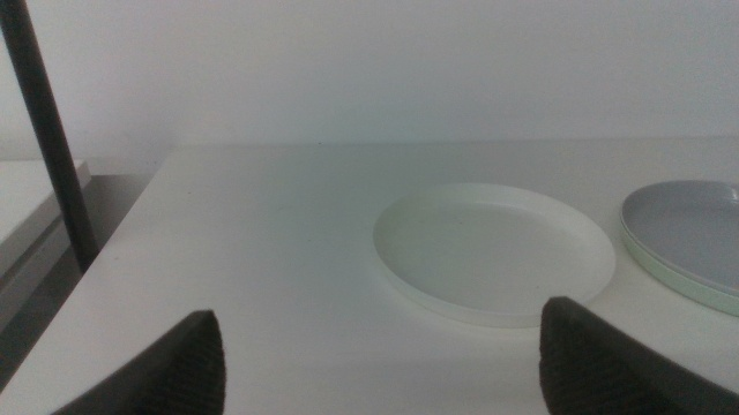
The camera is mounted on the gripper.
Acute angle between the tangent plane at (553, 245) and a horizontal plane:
2°
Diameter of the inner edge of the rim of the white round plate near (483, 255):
0.173m
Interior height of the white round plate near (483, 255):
0.015m
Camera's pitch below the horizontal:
29°
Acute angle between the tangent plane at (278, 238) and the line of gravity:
90°
